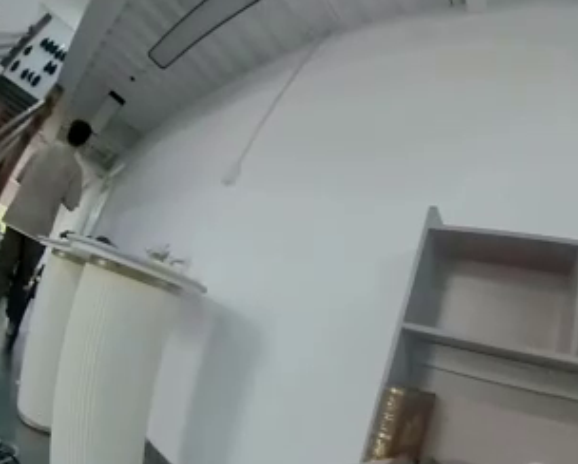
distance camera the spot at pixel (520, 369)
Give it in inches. The depth is 14.5 in.
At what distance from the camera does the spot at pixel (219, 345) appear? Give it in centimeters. Estimated at 99.4 cm.
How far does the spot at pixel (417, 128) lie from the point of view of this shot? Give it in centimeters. Roughly 92.1 cm from the viewpoint.
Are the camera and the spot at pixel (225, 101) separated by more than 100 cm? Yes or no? yes
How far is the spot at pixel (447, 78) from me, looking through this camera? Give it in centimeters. About 98.4 cm from the camera.
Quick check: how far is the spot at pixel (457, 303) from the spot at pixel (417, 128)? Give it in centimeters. Roughly 64.3 cm.
